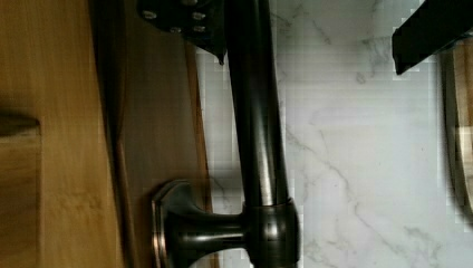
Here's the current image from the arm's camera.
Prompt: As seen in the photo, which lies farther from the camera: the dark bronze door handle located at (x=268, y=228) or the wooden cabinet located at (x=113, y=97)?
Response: My answer is the dark bronze door handle.

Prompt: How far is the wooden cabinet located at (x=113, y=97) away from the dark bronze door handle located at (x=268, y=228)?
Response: Roughly 86mm in a straight line.

